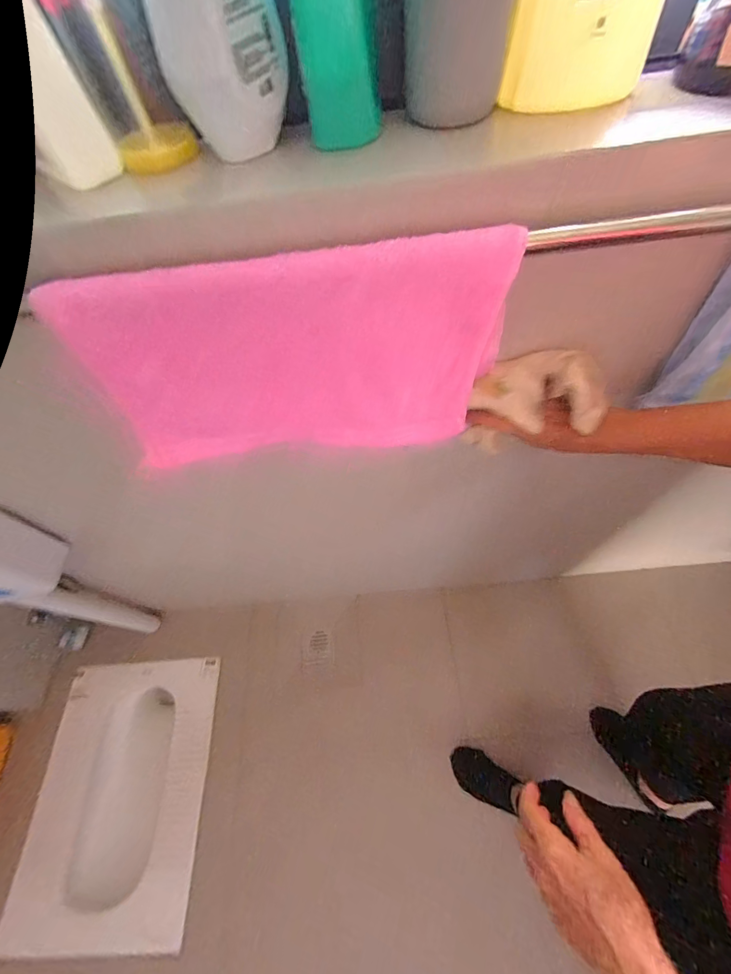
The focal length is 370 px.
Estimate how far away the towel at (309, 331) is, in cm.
34.5
